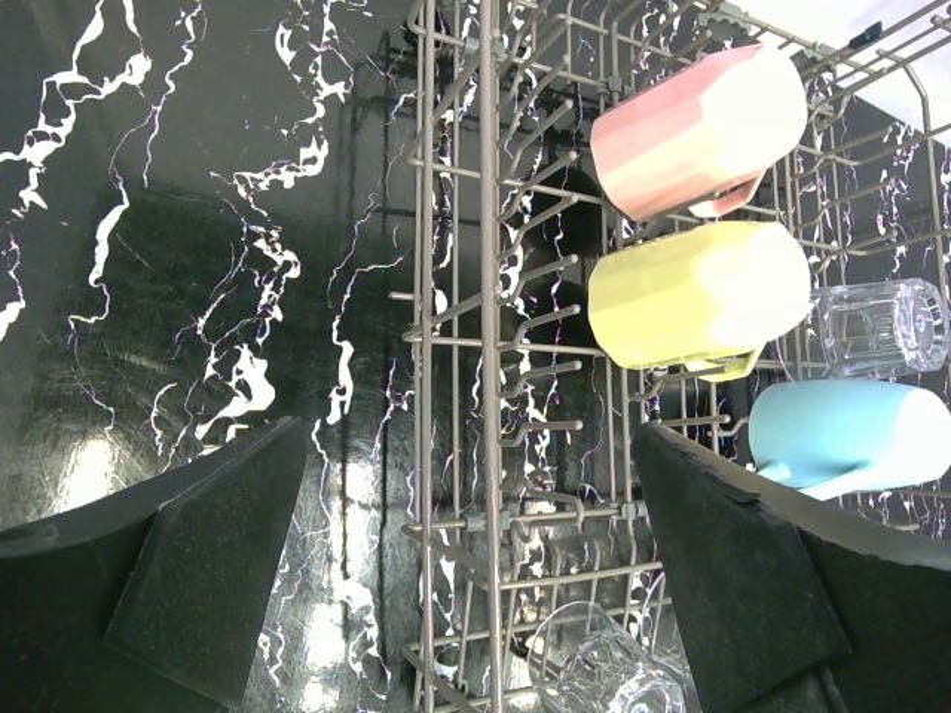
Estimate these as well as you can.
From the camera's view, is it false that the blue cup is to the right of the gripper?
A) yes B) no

B

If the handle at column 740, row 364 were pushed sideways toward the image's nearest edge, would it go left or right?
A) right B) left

A

